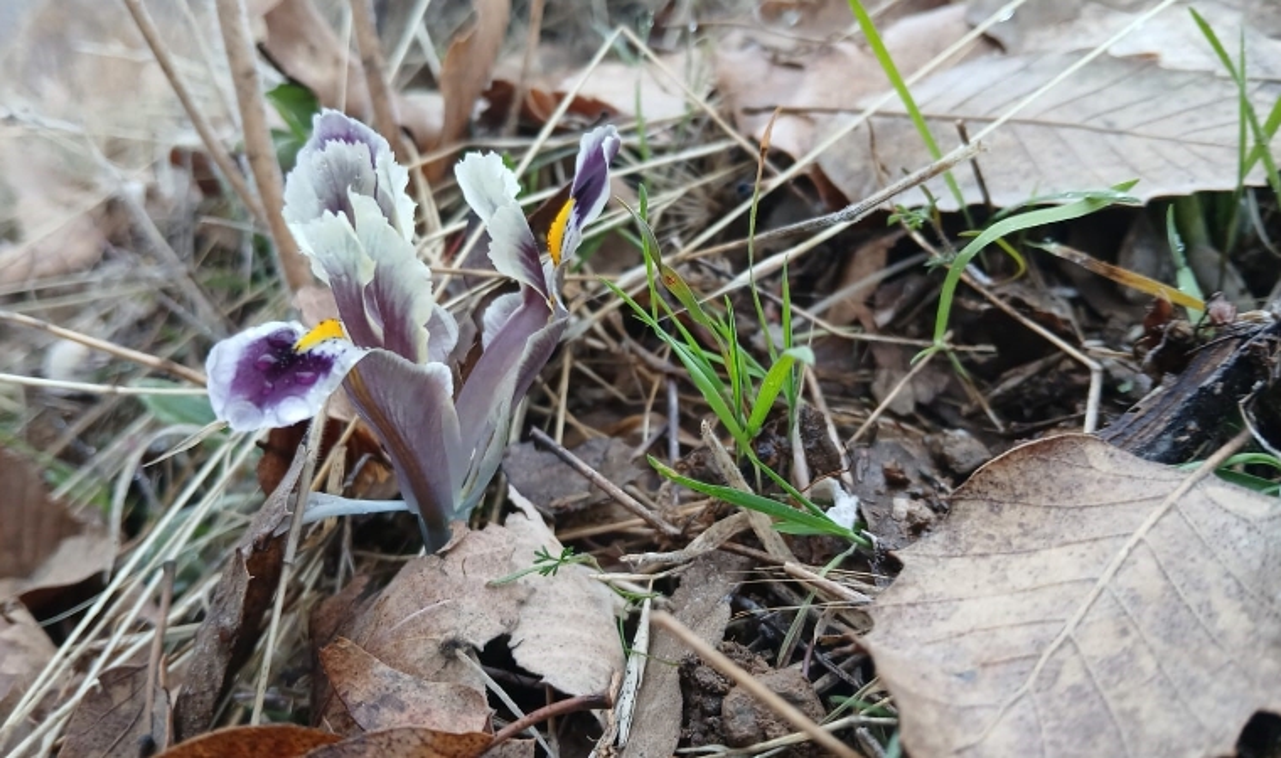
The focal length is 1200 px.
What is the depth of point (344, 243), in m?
0.18
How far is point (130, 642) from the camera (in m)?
0.22
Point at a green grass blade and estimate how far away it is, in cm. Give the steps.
Position in the image: (1018, 226)
Endpoints: (939, 293), (1136, 181)
Span in pixels = √((1136 - 939)² + (293 - 181)²) = 227 px
Physical span ≈ 4.0 cm
Depth = focal length × physical span / span in pixels = 1200 × 4.0 / 227 = 21.1 cm
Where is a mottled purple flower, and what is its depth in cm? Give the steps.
Position in the image: (410, 317)
Endpoints: (363, 415), (481, 155)
Span in pixels = √((481 - 363)² + (415 - 155)²) = 286 px
Physical span ≈ 4.7 cm
Depth = focal length × physical span / span in pixels = 1200 × 4.7 / 286 = 19.7 cm
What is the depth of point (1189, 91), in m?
0.24
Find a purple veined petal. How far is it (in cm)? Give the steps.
Position in the image: (415, 433)
Endpoints: (385, 351), (447, 539)
Span in pixels = √((447 - 385)² + (539 - 351)²) = 198 px
Physical span ≈ 3.3 cm
Depth = focal length × physical span / span in pixels = 1200 × 3.3 / 198 = 20.0 cm
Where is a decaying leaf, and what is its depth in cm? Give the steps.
Position in the image: (486, 612)
Endpoints: (334, 632), (617, 605)
Span in pixels = √((617 - 334)² + (632 - 605)²) = 284 px
Physical span ≈ 4.6 cm
Depth = focal length × physical span / span in pixels = 1200 × 4.6 / 284 = 19.4 cm
